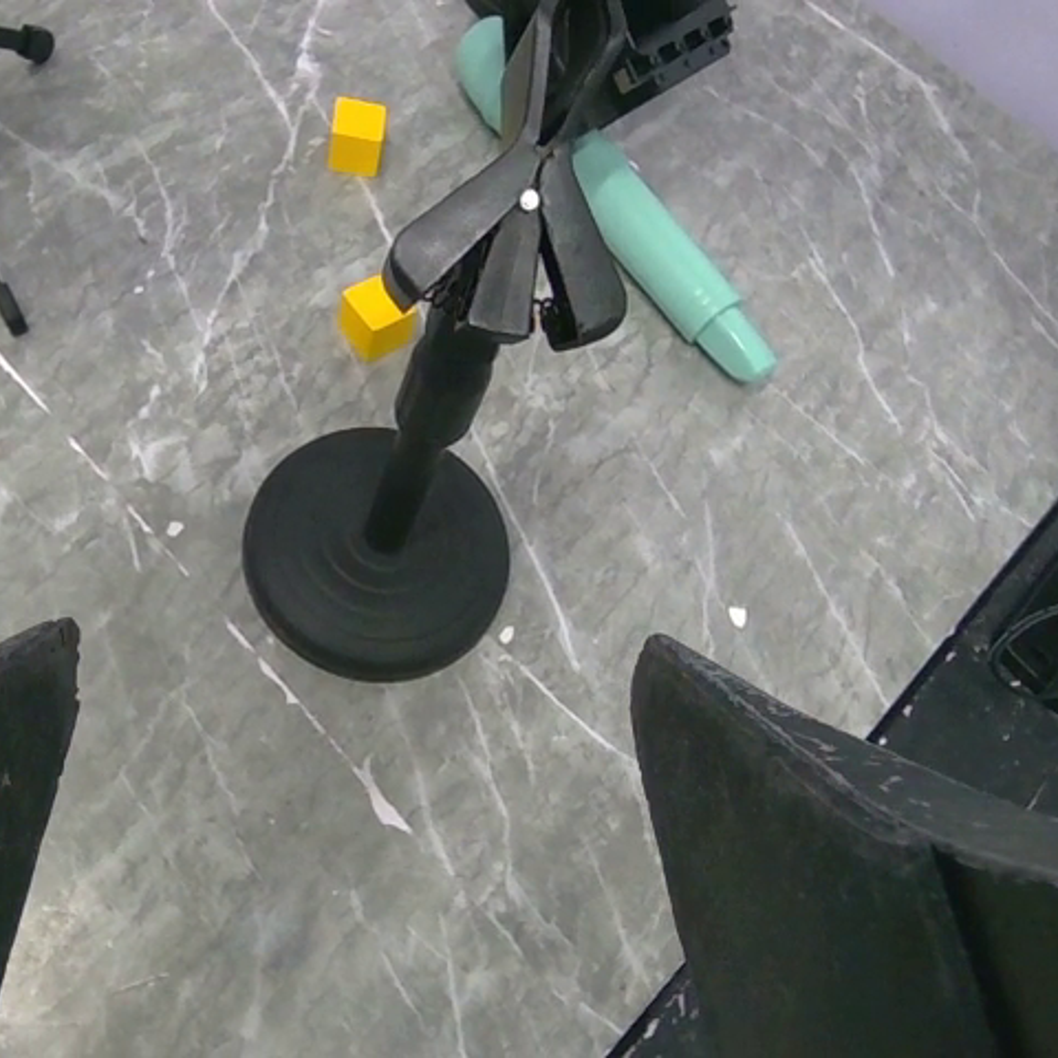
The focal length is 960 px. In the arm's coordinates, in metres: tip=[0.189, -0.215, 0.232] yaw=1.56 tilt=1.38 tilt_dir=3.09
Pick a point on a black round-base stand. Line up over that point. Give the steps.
Black round-base stand: pixel (378, 545)
Going straight down, the gripper lands at: (260, 863)
Error right in the image: about 0.036 m
Error up in the image: about 0.118 m
Image right, in the arm's axes = (cos(yaw), sin(yaw)) = (cos(1.56), sin(1.56)) = (0.011, 1.000)
Image up, in the arm's axes = (-sin(yaw), cos(yaw)) = (-1.000, 0.011)
Move = error right * image right + error up * image up = 0.036 * (0.011, 1.000) + 0.118 * (-1.000, 0.011) = (-0.118, 0.037) m
New position = tip + move = (0.189, -0.215) + (-0.118, 0.037) = (0.071, -0.178) m
Distance to move = sqrt((-0.118)^2 + 0.037^2) = 0.124 m
Lined up to begin with (within 0.02 m)? 0.124 >= 0.02, so no
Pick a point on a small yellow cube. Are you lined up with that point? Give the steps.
Small yellow cube: pixel (358, 133)
Going straight down, the gripper lands at: (260, 863)
Error right in the image: about 0.019 m
Error up in the image: about 0.336 m
Image right, in the arm's axes = (cos(yaw), sin(yaw)) = (cos(1.56), sin(1.56)) = (0.011, 1.000)
Image up, in the arm's axes = (-sin(yaw), cos(yaw)) = (-1.000, 0.011)
Move = error right * image right + error up * image up = 0.019 * (0.011, 1.000) + 0.336 * (-1.000, 0.011) = (-0.336, 0.023) m
New position = tip + move = (0.189, -0.215) + (-0.336, 0.023) = (-0.147, -0.192) m
Distance to move = sqrt((-0.336)^2 + 0.023^2) = 0.337 m
Lined up (within 0.02 m)? 0.337 >= 0.02, so no
